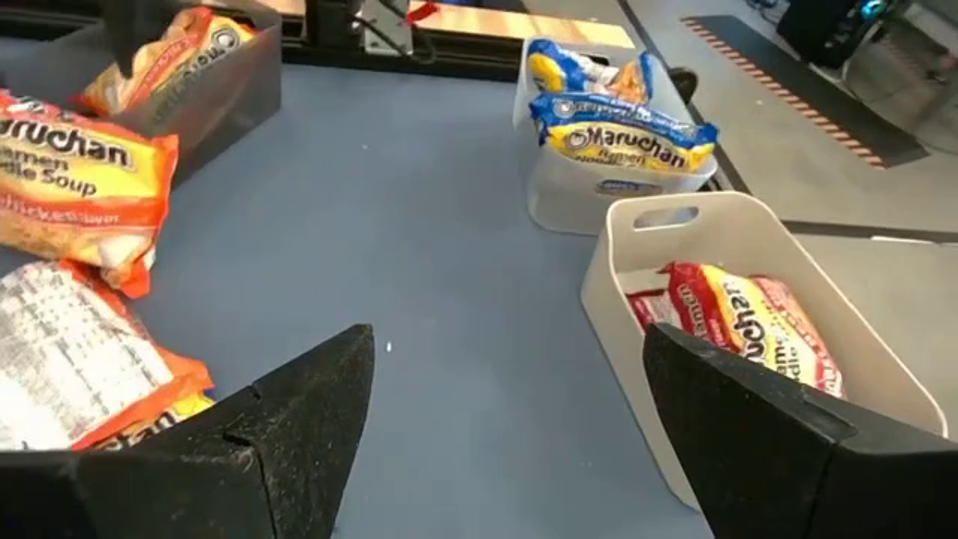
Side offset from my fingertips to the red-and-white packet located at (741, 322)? Looks like 5.3 inches right.
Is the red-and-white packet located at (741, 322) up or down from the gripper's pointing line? You'd move down.
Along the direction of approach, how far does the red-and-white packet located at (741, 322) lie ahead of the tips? About 5.7 inches.
